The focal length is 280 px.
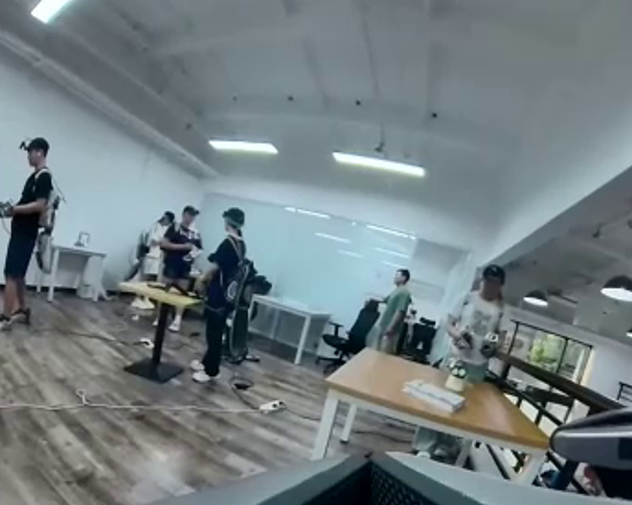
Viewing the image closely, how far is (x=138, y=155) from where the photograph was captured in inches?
183.53

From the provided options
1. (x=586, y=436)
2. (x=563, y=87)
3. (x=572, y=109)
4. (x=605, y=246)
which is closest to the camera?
(x=586, y=436)

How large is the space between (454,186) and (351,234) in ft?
6.34

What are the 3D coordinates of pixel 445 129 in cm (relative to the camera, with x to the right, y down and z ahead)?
(174.3, -181.6, 364.2)

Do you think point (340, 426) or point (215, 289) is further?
point (215, 289)

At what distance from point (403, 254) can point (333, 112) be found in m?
2.47

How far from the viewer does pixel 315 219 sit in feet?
16.72

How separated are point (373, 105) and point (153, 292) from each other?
11.747ft

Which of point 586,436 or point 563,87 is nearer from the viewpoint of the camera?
point 586,436

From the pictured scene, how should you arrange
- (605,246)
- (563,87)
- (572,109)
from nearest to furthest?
(572,109) → (563,87) → (605,246)

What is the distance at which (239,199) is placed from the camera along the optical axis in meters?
5.70

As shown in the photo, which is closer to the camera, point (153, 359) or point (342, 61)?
point (153, 359)

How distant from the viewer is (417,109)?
3.54m

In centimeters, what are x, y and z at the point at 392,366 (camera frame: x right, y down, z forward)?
(45.6, 69.1, 155.2)

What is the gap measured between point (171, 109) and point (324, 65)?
8.772 ft

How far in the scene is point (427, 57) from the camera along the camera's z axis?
2730mm

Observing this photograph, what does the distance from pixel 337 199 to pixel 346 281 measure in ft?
4.92

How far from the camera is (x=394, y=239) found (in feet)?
15.03

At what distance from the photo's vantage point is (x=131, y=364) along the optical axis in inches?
89.19

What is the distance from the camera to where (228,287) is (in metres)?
2.47

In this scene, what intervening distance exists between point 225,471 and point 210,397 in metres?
0.91

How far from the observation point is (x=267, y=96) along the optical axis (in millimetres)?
4366

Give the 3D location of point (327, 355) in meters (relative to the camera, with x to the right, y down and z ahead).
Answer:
(0.163, 1.662, 4.316)
